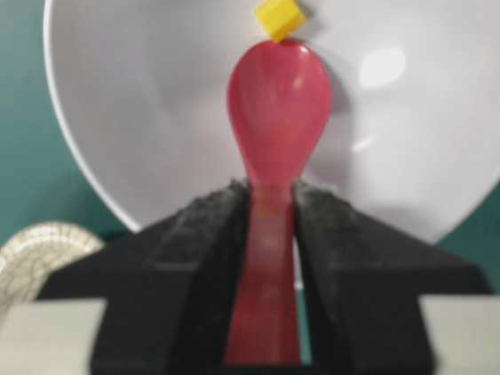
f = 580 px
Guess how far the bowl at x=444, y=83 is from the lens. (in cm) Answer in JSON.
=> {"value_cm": 20.5}
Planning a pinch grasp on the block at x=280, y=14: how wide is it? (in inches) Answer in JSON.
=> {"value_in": 0.6}
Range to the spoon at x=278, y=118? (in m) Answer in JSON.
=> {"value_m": 0.196}
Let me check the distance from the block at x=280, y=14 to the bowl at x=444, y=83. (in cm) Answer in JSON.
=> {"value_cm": 6.5}
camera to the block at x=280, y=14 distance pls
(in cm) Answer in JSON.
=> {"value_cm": 21.3}
